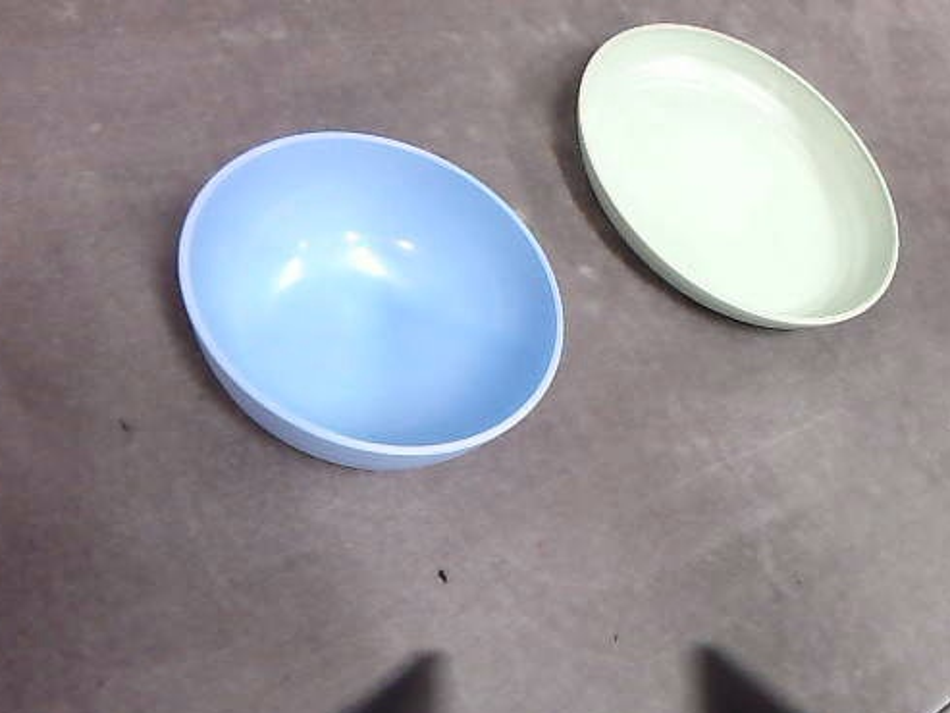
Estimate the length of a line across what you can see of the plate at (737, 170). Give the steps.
Physical span ≈ 20.0 cm
Edges: (601, 46), (866, 311)
Span in pixels = √((866 - 601)² + (311 - 46)²) = 375 px
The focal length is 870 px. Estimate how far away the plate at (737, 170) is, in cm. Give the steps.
Distance = focal length × physical span / span in pixels = 870 × 20.0 / 375 = 46.4 cm
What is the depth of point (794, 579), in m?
0.402
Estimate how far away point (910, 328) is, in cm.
51.5
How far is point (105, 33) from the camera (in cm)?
37.4
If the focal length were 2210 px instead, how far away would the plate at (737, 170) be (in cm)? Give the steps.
Distance = focal length × physical span / span in pixels = 2210 × 20.0 / 375 = 117.9 cm
